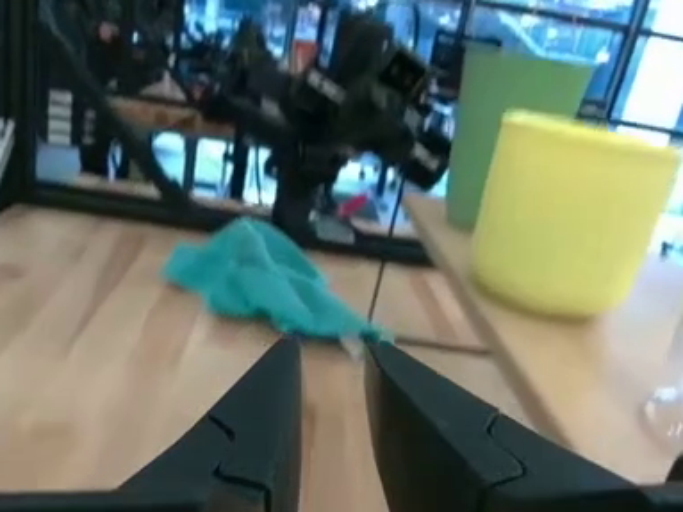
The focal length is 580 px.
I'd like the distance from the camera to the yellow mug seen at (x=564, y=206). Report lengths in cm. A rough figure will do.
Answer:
The camera is 28 cm from the yellow mug seen at (x=564, y=206).
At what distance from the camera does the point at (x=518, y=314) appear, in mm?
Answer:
The depth is 297 mm.
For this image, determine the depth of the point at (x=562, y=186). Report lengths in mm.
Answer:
The depth is 277 mm.
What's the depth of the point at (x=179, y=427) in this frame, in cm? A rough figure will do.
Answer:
It's 39 cm away.
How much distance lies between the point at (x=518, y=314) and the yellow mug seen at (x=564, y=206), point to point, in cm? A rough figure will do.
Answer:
Roughly 6 cm.
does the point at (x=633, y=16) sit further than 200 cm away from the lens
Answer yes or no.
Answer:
yes
